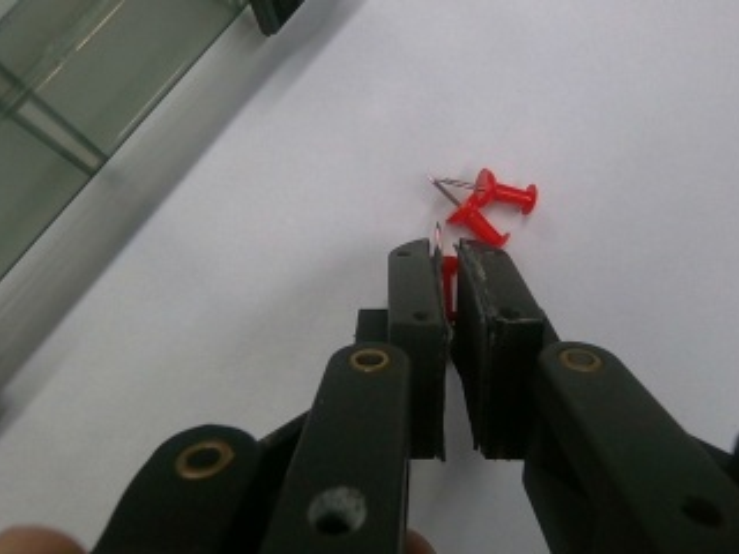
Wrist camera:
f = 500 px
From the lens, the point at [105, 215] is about 11.1 cm away.
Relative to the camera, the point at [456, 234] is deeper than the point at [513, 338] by 4.1 cm.
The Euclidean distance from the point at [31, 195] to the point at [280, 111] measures 5.3 cm.
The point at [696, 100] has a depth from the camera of 12.4 cm.
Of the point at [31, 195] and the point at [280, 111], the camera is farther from the point at [280, 111].
